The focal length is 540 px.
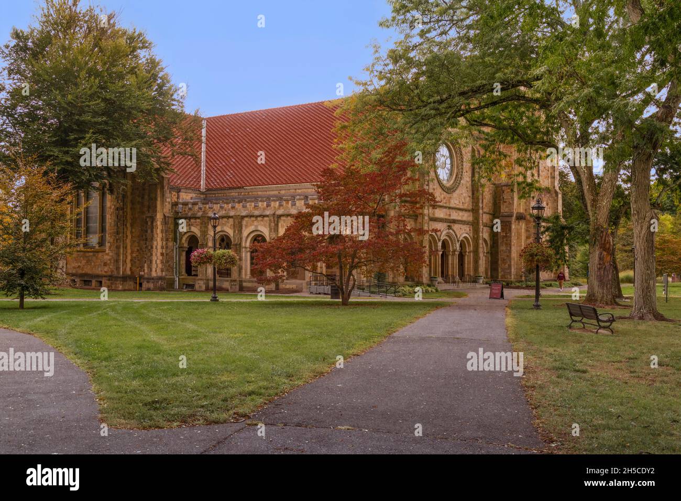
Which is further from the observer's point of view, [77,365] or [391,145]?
[391,145]

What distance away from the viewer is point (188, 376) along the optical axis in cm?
845

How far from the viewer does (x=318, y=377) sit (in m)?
8.67

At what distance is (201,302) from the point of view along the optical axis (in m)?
22.8

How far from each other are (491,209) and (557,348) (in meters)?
30.7

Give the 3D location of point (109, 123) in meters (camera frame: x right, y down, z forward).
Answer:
(-11.78, -6.46, 27.80)

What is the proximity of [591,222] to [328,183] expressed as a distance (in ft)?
34.5

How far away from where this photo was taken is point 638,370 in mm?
9375

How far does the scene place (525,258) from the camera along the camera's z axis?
22609 mm

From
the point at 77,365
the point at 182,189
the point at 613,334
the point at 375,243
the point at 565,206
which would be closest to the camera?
the point at 77,365

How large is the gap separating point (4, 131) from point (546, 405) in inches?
1176

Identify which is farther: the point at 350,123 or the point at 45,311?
the point at 350,123

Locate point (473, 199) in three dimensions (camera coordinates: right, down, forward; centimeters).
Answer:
(954, -363, 3909)

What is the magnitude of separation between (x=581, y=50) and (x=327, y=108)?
29023mm

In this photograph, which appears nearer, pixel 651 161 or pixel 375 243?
pixel 651 161

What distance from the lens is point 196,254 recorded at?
2844 centimetres

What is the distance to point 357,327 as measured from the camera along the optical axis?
561 inches

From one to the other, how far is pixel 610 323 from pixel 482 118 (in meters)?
11.5

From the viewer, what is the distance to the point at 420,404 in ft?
23.5

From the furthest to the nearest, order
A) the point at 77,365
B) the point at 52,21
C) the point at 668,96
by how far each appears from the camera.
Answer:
1. the point at 52,21
2. the point at 668,96
3. the point at 77,365

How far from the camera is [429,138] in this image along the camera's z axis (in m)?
19.3

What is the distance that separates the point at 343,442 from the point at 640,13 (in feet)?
47.7

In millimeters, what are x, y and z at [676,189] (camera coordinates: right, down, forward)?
(14118, -2546, 22906)
